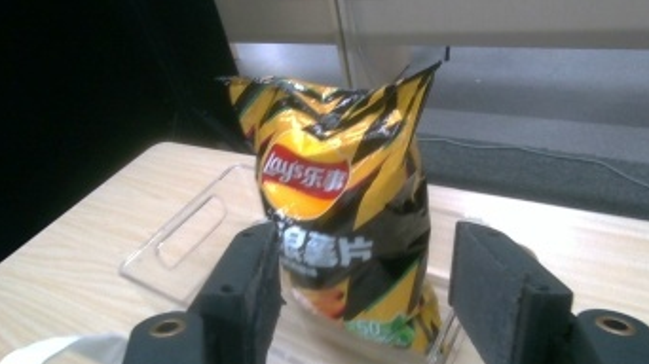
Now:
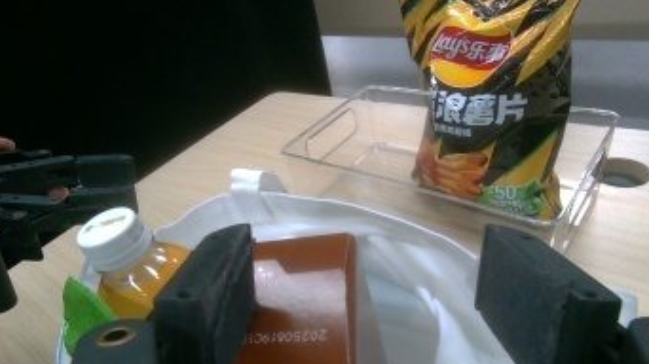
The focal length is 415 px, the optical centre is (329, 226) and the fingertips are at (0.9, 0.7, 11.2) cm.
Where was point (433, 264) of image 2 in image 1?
out of view
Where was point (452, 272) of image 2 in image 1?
out of view
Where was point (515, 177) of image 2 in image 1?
[376, 313]
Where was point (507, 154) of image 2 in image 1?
[364, 289]
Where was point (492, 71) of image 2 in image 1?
[332, 202]
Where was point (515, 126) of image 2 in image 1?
[365, 264]
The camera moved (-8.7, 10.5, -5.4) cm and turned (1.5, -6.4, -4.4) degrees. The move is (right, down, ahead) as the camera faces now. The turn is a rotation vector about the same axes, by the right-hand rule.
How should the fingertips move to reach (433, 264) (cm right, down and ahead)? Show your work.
In image 1: out of view, so can't triangulate
Depth by eye ≈ 24.5 cm
Right of the camera = (x − centre x) × depth ÷ focal length = (433 − 329) × 24.5 ÷ 415 = 6.1 cm
Down from the camera = (y − centre y) × depth ÷ focal length = (264 − 226) × 24.5 ÷ 415 = 2.2 cm
From the fingertips = (right, down, depth) − fingertips = (6.1, 2.2, 24.5) − (0.9, 0.7, 11.2) = (5.2, 1.5, 13.3) cm
Would closing now pinch that exact spot? no
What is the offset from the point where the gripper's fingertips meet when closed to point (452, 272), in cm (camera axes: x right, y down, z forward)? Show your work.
In image 1: out of view, so can't triangulate
Depth by eye ≈ 23.0 cm
Right of the camera = (x − centre x) × depth ÷ focal length = (452 − 329) × 23.0 ÷ 415 = 6.8 cm
Down from the camera = (y − centre y) × depth ÷ focal length = (272 − 226) × 23.0 ÷ 415 = 2.5 cm
From the fingertips = (right, down, depth) − fingertips = (6.8, 2.5, 23.0) − (0.9, 0.7, 11.2) = (5.9, 1.8, 11.8) cm
Would closing now pinch that exact spot? no
